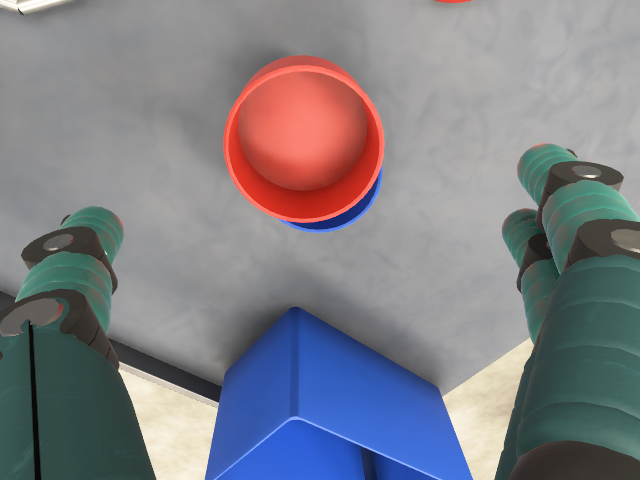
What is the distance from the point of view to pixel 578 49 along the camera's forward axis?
306 mm

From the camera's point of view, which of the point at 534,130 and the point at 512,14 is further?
the point at 534,130

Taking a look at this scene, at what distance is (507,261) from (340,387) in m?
0.227

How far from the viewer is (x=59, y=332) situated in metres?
0.073

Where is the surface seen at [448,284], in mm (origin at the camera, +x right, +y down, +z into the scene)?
(146, 51, 429)

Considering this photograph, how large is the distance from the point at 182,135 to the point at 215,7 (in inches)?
4.03

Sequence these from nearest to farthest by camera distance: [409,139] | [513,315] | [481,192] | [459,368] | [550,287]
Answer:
[550,287], [409,139], [481,192], [513,315], [459,368]

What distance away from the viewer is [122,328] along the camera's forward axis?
43.6 centimetres

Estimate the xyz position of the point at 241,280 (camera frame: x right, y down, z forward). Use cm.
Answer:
(-8.5, 4.4, 41.0)

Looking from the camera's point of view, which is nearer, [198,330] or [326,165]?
[326,165]

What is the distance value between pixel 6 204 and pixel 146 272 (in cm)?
13.5

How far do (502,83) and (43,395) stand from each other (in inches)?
14.15

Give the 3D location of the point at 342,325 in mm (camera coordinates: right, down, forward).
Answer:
(27, 103, 454)

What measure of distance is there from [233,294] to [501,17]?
35.5cm

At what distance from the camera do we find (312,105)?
266mm

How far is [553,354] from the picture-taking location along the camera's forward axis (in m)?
0.053

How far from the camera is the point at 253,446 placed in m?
0.333

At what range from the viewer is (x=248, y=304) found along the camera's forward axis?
0.428 metres

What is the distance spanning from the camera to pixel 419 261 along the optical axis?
0.410 meters

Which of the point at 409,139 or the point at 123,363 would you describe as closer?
the point at 409,139

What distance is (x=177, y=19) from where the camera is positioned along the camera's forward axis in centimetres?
28.0

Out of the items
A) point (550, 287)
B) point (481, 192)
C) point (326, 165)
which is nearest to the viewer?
point (550, 287)

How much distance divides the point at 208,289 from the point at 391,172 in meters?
0.231
